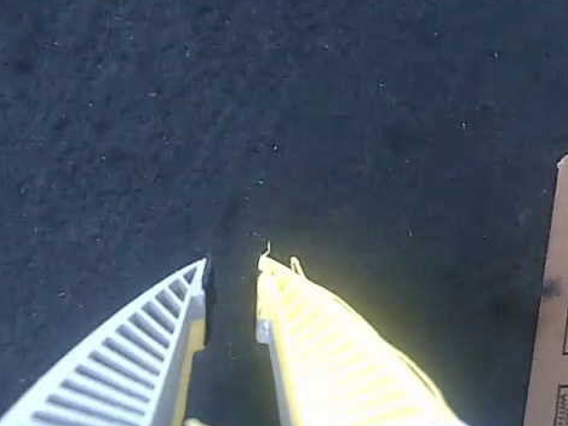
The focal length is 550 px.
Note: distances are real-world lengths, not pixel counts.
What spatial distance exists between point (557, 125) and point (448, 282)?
0.079 m

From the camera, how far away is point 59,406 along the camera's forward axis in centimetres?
8.7

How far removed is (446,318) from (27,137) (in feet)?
0.466

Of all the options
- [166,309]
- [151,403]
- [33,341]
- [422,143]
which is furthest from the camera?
[422,143]

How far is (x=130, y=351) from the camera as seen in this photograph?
100mm

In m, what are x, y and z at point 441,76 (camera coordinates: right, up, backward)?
(0.058, 0.050, -0.203)

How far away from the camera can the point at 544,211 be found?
19.2 cm

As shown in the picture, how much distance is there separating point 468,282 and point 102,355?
0.400ft

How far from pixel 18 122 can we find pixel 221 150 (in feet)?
0.207

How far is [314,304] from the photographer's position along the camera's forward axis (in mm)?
117

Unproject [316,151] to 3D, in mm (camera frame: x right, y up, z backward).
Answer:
(11, 21, -185)

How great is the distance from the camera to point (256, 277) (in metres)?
0.168

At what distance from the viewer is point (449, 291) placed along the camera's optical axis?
0.579 feet

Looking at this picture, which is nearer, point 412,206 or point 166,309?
point 166,309

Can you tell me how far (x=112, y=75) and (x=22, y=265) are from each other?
0.068 m

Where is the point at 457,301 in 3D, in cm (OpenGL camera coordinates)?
(5.5, -2.8, -17.6)

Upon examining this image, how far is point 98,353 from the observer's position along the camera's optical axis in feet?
0.323

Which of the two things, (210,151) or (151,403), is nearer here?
(151,403)

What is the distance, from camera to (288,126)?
186 mm

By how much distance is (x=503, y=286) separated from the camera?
0.591 feet

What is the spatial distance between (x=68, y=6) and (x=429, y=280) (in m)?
0.152

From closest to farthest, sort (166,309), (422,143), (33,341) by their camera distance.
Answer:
(166,309) → (33,341) → (422,143)

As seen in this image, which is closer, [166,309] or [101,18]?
[166,309]
